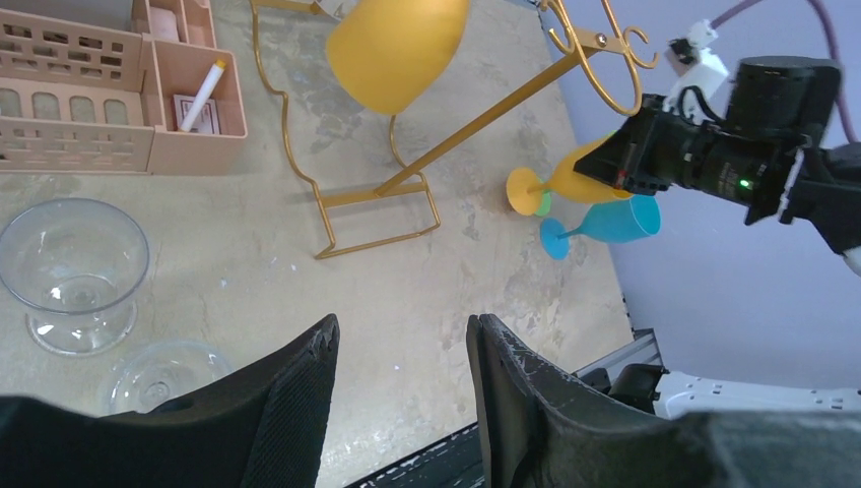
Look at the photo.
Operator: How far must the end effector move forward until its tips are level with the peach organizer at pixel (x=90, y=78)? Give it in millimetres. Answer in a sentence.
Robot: Only counting the approach direction, the peach organizer at pixel (x=90, y=78) is forward of the fingertip plane by 282 millimetres.
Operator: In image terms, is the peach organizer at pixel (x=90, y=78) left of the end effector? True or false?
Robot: true
